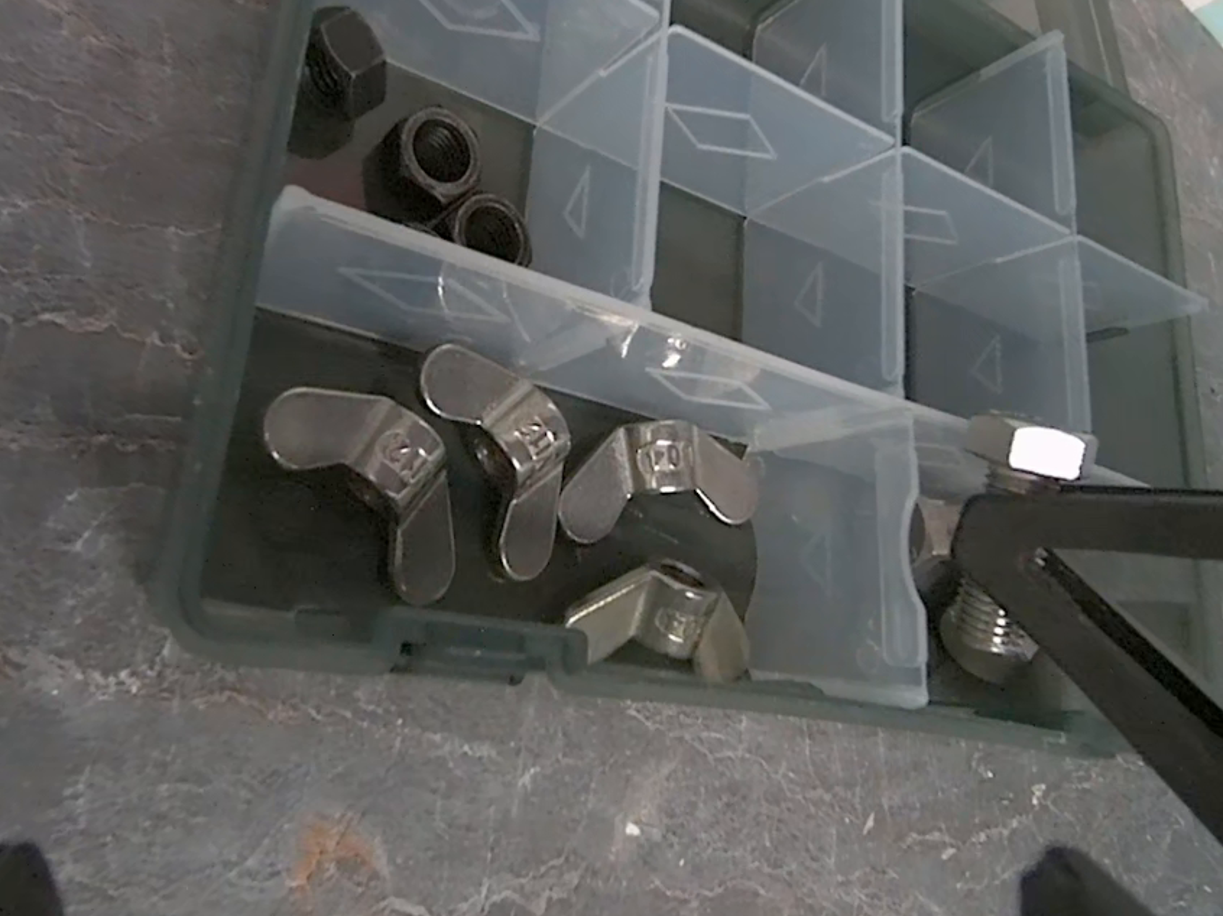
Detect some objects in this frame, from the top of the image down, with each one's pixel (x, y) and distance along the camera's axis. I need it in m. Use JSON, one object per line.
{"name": "black hex nut", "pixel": [343, 77], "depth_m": 0.208}
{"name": "black hex nut", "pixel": [430, 161], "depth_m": 0.225}
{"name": "black hex nut", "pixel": [490, 224], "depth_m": 0.231}
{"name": "silver wing nut", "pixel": [522, 441], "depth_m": 0.215}
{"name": "silver wing nut", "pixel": [389, 455], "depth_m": 0.199}
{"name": "silver wing nut", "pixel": [652, 457], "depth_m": 0.236}
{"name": "silver wing nut", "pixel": [667, 607], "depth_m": 0.226}

